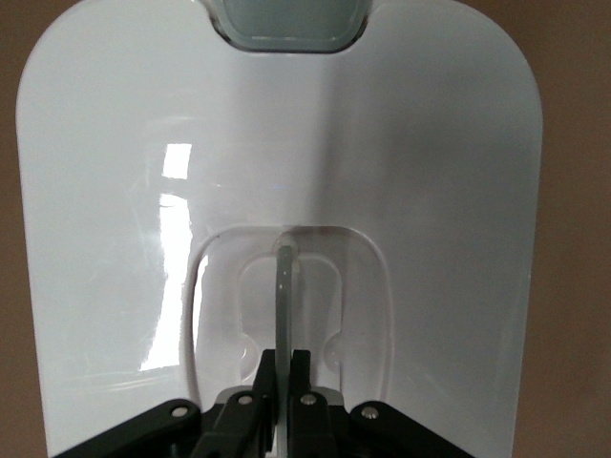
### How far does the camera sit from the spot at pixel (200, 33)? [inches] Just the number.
6.9

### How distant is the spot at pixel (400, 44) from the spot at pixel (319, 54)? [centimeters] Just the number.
4.3

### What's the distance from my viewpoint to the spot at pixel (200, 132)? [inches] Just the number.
7.4

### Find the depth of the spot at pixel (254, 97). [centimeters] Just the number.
18.4

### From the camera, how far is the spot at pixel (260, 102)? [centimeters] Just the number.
18.5

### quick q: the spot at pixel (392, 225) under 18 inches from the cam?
Yes.

